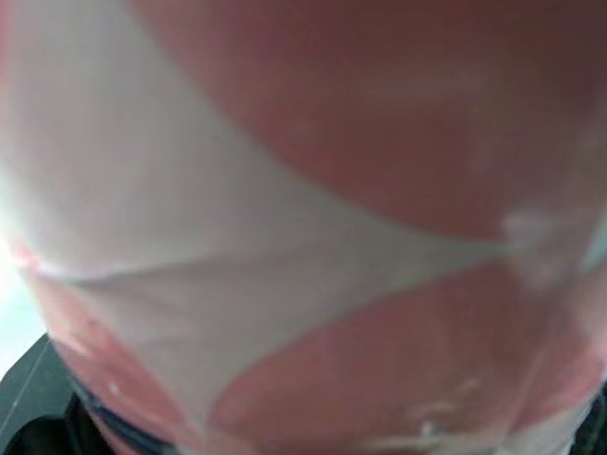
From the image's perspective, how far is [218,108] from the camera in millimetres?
47

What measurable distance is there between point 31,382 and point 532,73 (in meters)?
0.07

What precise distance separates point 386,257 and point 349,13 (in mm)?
25

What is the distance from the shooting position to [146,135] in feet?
0.16

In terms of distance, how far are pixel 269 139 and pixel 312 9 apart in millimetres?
12

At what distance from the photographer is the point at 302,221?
0.168 ft

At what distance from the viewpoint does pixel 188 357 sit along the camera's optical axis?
59 mm

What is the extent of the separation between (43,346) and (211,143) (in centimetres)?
4.4

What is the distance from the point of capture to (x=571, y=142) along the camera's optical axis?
5.5cm

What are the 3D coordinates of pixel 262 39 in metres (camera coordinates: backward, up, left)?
(-0.044, 0.017, 0.004)

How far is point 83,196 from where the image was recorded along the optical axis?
5.3 cm

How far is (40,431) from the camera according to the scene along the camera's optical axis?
6.1 centimetres

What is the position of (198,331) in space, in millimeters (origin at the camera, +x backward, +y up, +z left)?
(-57, -12, 12)

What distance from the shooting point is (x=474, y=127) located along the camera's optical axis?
0.05 metres

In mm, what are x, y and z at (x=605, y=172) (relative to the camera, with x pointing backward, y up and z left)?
(-62, 7, -37)

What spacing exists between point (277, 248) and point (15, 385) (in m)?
0.04

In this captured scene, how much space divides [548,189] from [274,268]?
1.28 inches

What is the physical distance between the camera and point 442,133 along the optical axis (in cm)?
4.9
